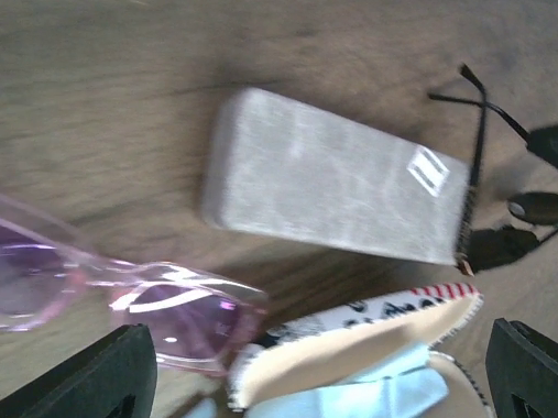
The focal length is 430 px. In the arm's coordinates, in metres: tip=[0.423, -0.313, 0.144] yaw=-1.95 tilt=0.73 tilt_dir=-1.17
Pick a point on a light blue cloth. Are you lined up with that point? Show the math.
Light blue cloth: pixel (372, 409)
Where the gripper would land if lowered straight down: (182, 280)
Gap right in the image ≈ 0.104 m
Gap up in the image ≈ -0.081 m
Image right, in the arm's axes = (cos(yaw), sin(yaw)) = (cos(-1.95), sin(-1.95)) = (-0.370, -0.929)
Image up, in the arm's axes = (-sin(yaw), cos(yaw)) = (0.929, -0.370)
Move = gap right · image right + gap up · image up = 0.104 · (-0.370, -0.929) + (-0.081) · (0.929, -0.370) = (-0.114, -0.067) m
New position = tip + move = (0.423, -0.313) + (-0.114, -0.067) = (0.309, -0.380) m
Length of the move = √((-0.114)² + (-0.067)²) = 0.132 m
Lined up (within 0.02 m)? 0.132 ≥ 0.02, so no
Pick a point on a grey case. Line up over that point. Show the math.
Grey case: pixel (298, 173)
Where the gripper would land if lowered straight down: (182, 280)
Gap right in the image ≈ 0.049 m
Gap up in the image ≈ 0.049 m
Image right, in the arm's axes = (cos(yaw), sin(yaw)) = (cos(-1.95), sin(-1.95)) = (-0.370, -0.929)
Image up, in the arm's axes = (-sin(yaw), cos(yaw)) = (0.929, -0.370)
Move = gap right · image right + gap up · image up = 0.049 · (-0.370, -0.929) + 0.049 · (0.929, -0.370) = (0.027, -0.064) m
New position = tip + move = (0.423, -0.313) + (0.027, -0.064) = (0.450, -0.377) m
Length of the move = √(0.027² + (-0.064)²) = 0.069 m
Lined up to begin with (within 0.02 m)? 0.069 ≥ 0.02, so no
